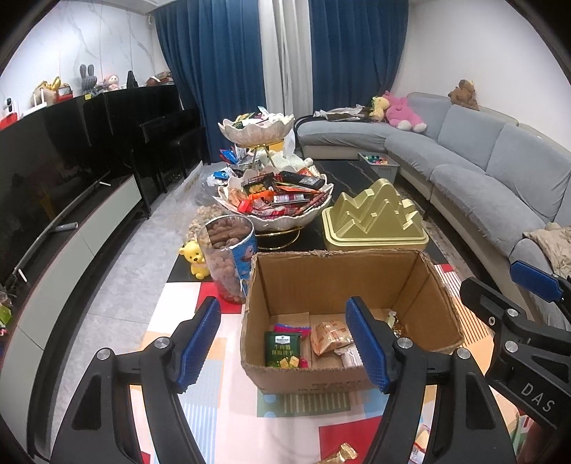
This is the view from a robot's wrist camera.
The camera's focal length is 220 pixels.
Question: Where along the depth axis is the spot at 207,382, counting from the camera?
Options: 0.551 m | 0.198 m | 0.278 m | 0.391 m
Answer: 0.278 m

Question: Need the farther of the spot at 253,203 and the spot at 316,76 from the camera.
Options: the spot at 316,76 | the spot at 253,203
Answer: the spot at 316,76

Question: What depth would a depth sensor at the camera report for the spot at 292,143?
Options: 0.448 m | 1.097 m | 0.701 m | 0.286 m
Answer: 0.701 m

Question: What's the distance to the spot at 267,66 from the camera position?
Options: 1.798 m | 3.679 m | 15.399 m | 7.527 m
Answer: 1.798 m

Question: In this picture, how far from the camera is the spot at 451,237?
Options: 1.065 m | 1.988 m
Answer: 1.065 m

